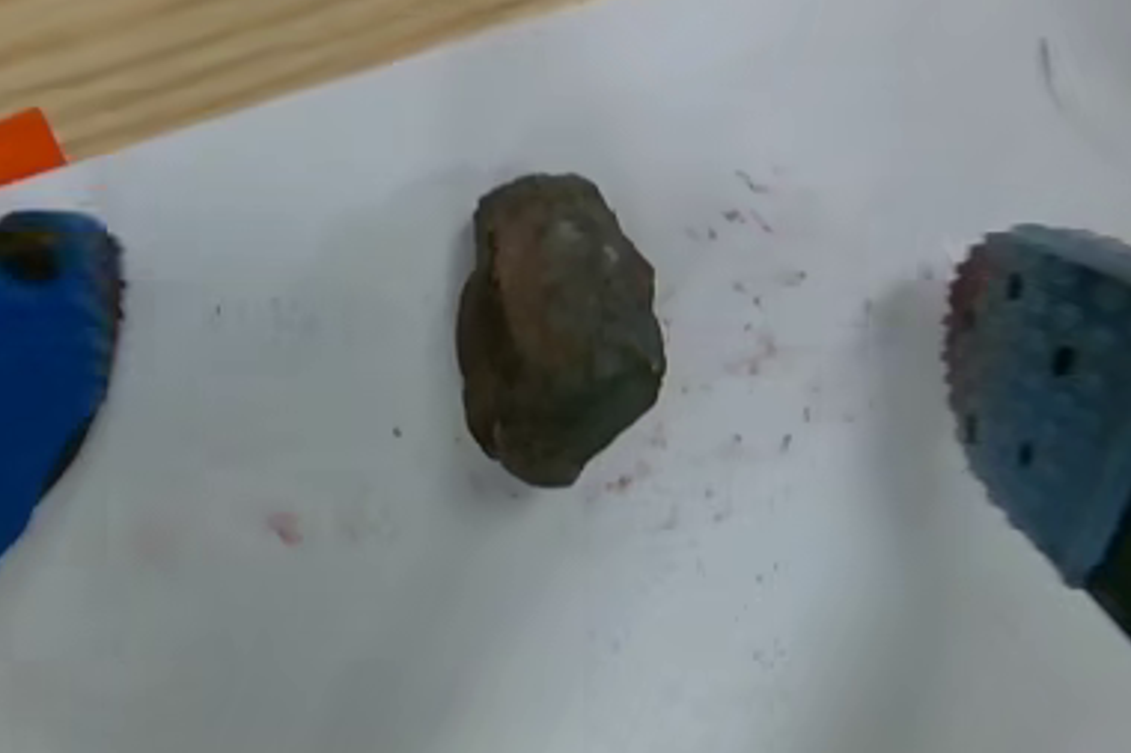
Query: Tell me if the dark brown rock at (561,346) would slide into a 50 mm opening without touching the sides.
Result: yes
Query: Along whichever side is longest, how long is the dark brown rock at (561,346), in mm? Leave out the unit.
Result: 29
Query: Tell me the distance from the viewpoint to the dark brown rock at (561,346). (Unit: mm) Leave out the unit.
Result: 101
